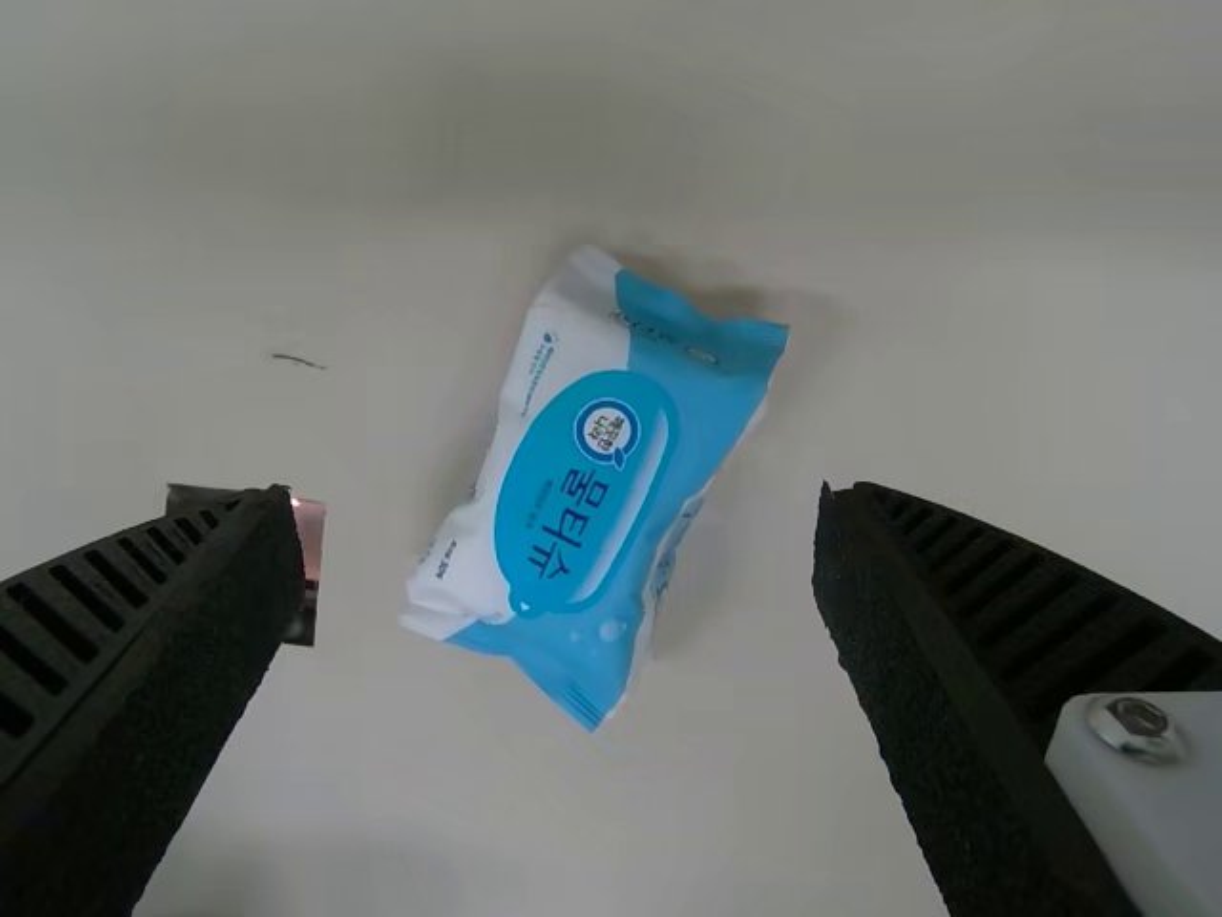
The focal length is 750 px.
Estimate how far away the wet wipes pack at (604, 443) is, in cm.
25.2
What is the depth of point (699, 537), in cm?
27.9
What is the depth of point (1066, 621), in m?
0.078
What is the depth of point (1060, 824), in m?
0.058
